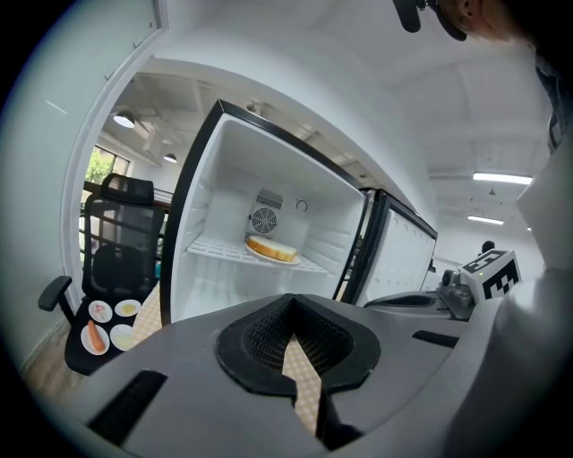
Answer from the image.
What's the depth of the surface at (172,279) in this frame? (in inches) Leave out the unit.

6.7

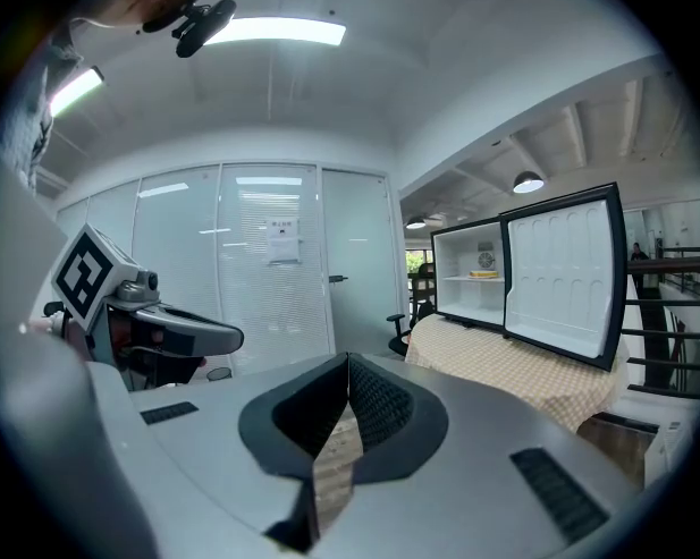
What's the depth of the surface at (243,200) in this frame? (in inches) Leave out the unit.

58.0

